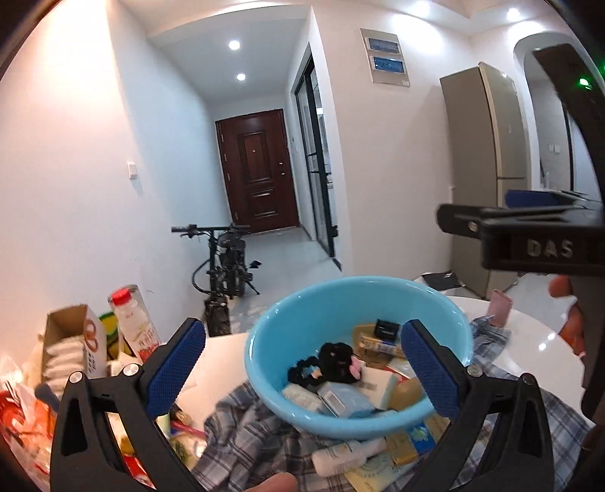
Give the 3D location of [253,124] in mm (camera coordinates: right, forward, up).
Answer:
(-796, 3427, 2158)

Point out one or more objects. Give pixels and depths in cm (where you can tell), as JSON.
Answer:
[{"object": "light blue plastic basin", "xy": [340, 303], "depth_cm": 41.3}, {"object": "white tube", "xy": [346, 456]}, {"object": "white table", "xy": [529, 341]}, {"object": "pink cup", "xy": [499, 307]}, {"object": "plaid cloth", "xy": [242, 439], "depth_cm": 21.4}]

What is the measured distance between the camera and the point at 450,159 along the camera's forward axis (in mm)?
1457

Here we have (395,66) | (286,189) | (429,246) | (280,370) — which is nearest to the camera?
(280,370)

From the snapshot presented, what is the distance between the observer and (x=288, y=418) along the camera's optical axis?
0.584ft

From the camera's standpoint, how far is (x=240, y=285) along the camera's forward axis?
6.248ft

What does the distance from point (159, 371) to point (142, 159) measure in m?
1.508

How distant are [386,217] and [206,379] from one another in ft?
4.919

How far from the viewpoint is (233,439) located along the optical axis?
0.716ft

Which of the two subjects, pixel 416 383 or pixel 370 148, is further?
pixel 370 148

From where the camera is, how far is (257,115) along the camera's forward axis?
3381 mm

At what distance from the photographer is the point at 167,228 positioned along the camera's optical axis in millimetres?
1417

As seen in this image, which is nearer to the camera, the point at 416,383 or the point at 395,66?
the point at 416,383

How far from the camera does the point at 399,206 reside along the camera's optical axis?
5.036 ft

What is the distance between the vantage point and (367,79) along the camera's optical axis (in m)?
1.202

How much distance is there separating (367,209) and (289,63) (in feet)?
7.483

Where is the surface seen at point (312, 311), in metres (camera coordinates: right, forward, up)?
(0.019, 0.400, -0.102)

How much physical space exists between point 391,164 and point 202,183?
78.48 inches
